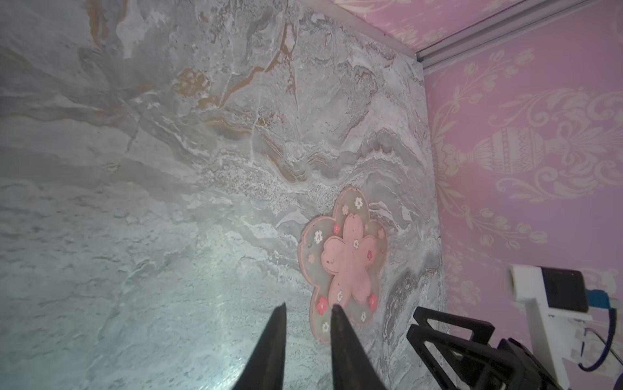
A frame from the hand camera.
How much distance separates the camera from the point at (x=546, y=22)?

Approximately 344 millimetres

Estimate the camera's range to the point at (x=76, y=111).

Approximately 112 millimetres

In the actual world, the point at (x=76, y=111) is how far from the point at (x=546, y=22)?

Approximately 585 millimetres

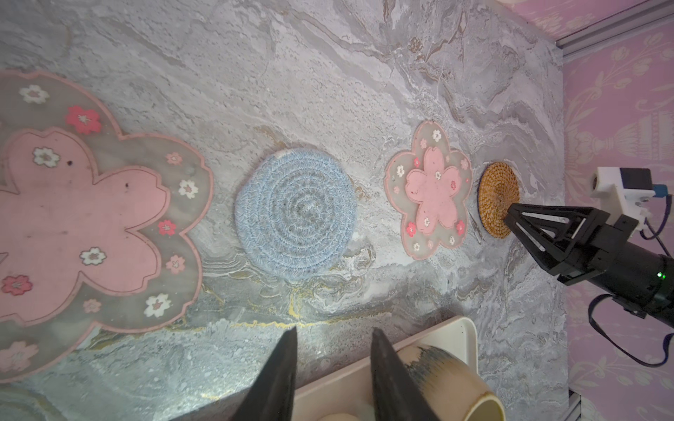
How much distance separates the camera from the point at (x=56, y=49)?

Approximately 134 millimetres

Estimate the camera's range to the point at (x=533, y=263).

Approximately 423 millimetres

In the actual world, the point at (x=259, y=155) is how far from the point at (x=492, y=57)?

Approximately 380 millimetres

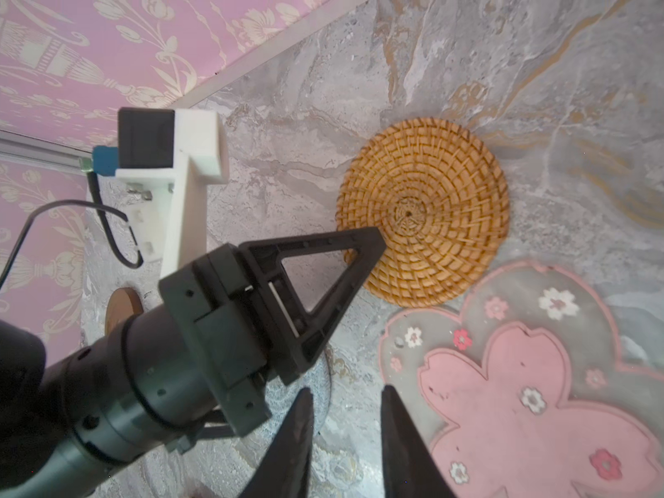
How much distance separates the camera from the point at (x=654, y=381)?

Approximately 109 millimetres

Estimate the camera's range to the point at (x=211, y=89).

Approximately 324 millimetres

In the actual world, the point at (x=211, y=89) is how far from the point at (x=364, y=86)?

Approximately 215 millimetres

